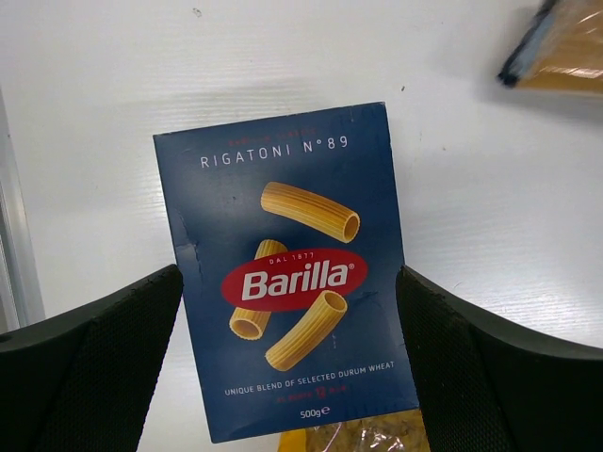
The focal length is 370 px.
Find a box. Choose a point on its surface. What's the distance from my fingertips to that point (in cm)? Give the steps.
Where the fingertips would meet: at (286, 270), depth ≈ 14.9 cm
Box: at (292, 187), depth ≈ 21.6 cm
Ahead = object depth - fingertip depth = 21.6 - 14.9 = 6.7 cm
Right of the fingertips ≈ 0.1 cm
Down from the fingertips ≈ -4.1 cm
Straight-line distance = √(ahead² + right² + down²) = √(6.7² + 0.1² + (-4.1)²) = 7.9 cm
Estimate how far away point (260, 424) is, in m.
0.231
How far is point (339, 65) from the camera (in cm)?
28.7
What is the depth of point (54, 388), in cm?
7.5
